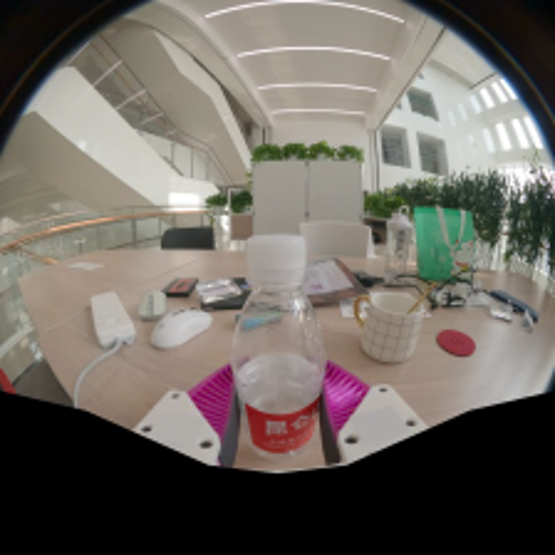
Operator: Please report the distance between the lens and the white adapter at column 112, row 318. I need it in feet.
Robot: 1.0
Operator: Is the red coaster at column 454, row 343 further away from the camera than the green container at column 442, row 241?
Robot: no
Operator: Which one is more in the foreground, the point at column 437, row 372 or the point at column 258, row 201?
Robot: point at column 437, row 372
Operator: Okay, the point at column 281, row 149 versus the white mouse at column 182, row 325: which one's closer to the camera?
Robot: white mouse at column 182, row 325
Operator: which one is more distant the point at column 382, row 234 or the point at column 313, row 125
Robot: point at column 313, row 125
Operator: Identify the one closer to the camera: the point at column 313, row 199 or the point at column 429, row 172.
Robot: point at column 313, row 199
